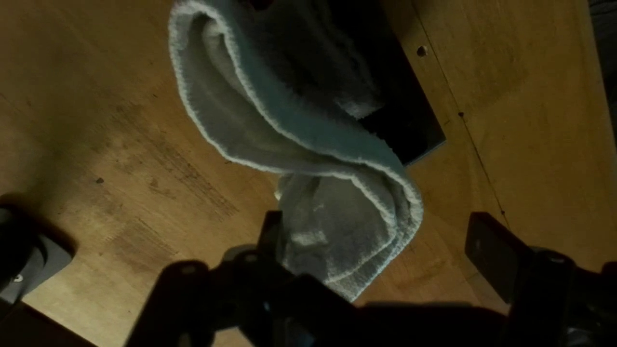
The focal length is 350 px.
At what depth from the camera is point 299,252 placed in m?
0.155

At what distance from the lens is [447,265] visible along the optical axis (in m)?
0.427

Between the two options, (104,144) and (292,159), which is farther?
(104,144)

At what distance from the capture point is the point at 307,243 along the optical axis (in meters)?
0.156

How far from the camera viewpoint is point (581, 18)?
1.047 feet

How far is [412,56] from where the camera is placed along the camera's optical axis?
1.006 ft

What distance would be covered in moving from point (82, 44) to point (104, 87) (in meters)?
0.033

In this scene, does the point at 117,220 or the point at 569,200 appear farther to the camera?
the point at 569,200

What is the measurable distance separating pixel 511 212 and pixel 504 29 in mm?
207

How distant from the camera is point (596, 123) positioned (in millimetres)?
374

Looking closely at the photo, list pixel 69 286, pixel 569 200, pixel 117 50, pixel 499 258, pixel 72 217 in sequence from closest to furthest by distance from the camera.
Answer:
pixel 499 258, pixel 117 50, pixel 72 217, pixel 69 286, pixel 569 200

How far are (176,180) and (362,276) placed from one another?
0.718ft

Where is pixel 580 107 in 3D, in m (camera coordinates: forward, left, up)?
(0.361, -0.276, 0.070)

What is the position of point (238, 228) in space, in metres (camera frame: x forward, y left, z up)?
(0.354, 0.071, -0.053)

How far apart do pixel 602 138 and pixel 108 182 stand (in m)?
0.501

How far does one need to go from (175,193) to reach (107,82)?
0.354 ft

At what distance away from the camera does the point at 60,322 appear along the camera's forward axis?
36.4 cm

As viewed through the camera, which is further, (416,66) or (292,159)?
(416,66)

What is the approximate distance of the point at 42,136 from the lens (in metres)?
0.284

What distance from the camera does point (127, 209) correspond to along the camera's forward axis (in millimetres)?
324

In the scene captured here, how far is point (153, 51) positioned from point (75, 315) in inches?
11.14

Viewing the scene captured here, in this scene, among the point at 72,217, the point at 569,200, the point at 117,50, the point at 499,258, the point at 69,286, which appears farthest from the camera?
the point at 569,200

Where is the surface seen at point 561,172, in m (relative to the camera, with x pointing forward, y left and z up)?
(0.394, -0.280, 0.004)
